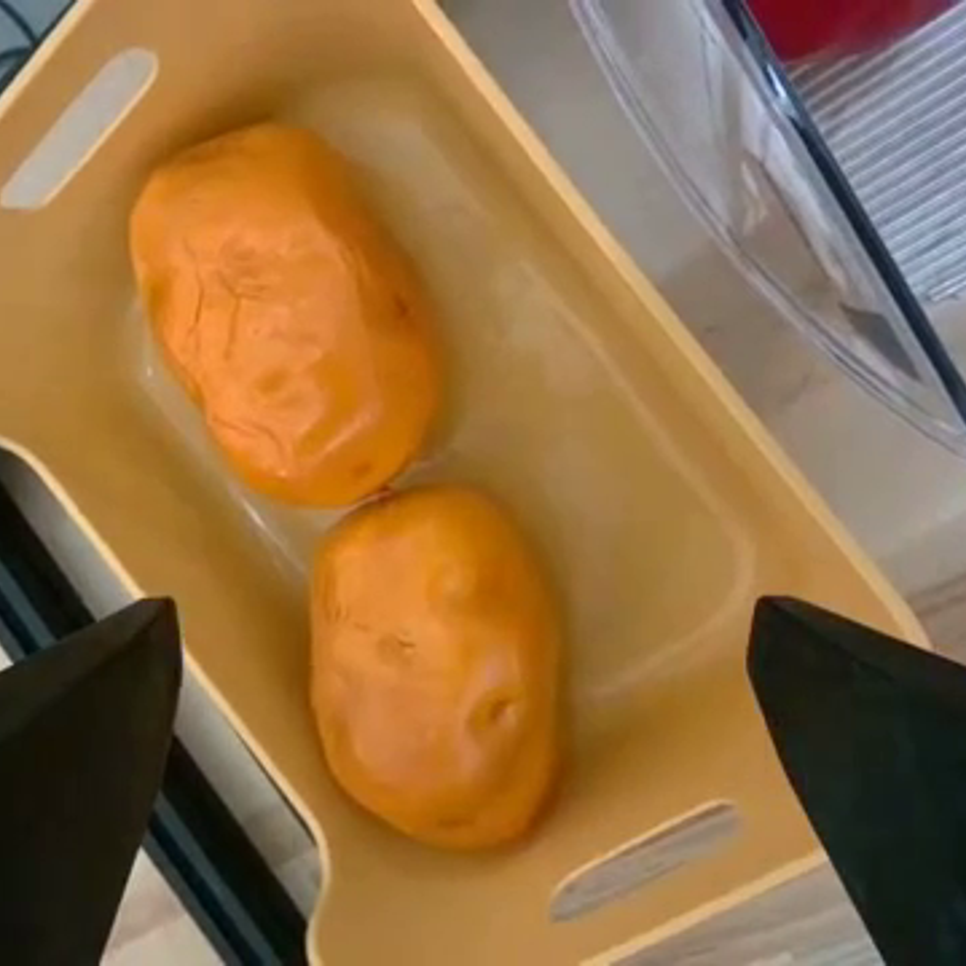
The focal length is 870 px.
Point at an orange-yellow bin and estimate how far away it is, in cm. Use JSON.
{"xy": [602, 430], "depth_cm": 22.6}
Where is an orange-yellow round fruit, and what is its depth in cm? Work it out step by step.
Pixel: (280, 285)
Edges: (190, 151), (389, 479)
Size in pixels = √((389 - 190)² + (479 - 151)²) = 384 px
Real size ≈ 8.5 cm
Distance from the camera = focal length · real size / size in pixels = 870 · 8.5 / 384 = 19.3 cm
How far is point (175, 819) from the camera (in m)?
0.268
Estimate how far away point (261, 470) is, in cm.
19.2
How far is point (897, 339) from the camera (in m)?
0.117
